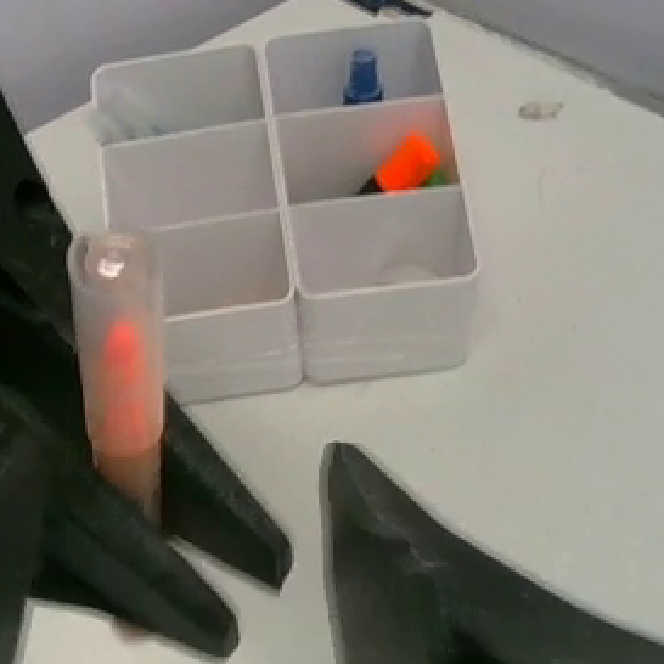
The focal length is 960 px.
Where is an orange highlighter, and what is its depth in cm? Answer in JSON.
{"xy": [115, 278], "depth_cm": 12.7}
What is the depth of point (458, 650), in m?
0.07
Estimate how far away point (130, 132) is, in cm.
54.8
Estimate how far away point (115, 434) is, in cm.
14.7
